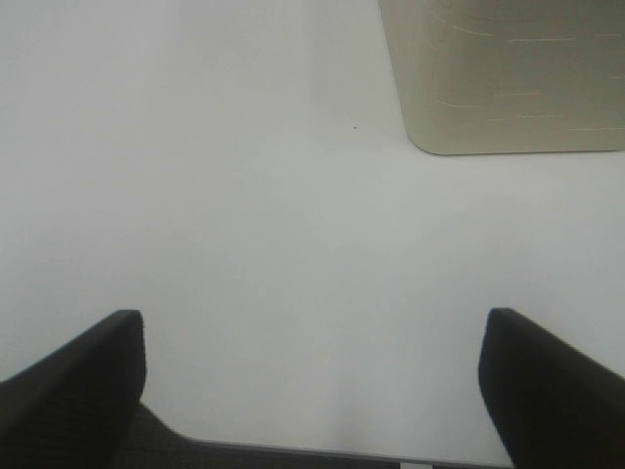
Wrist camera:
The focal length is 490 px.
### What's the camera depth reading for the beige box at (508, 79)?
about 13.8 inches

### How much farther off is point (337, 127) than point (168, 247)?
about 2.7 inches

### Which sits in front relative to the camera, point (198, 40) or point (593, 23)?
point (593, 23)

